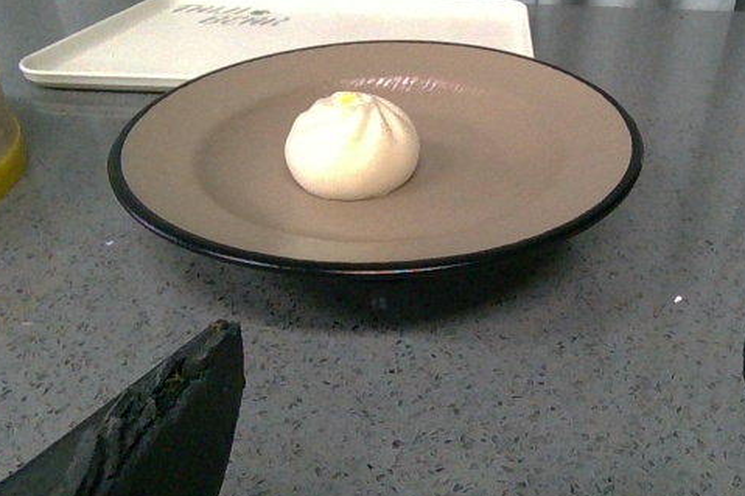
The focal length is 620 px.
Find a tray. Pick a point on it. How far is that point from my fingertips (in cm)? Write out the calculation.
Where the fingertips would meet: at (478, 341), depth ~ 10.0 cm
Tray: at (182, 34), depth ~ 56.2 cm
Forward = object depth - fingertip depth = 56.2 - 10.0 = 46.2 cm
Right of the fingertips ~ -23.3 cm
Down from the fingertips ~ -17.5 cm
Total distance = sqrt(forward**2 + right**2 + down**2) = sqrt(46.2**2 + (-23.3)**2 + (-17.5)**2) = 54.6 cm
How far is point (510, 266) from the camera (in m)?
0.265
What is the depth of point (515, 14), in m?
0.605
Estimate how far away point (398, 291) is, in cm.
25.0
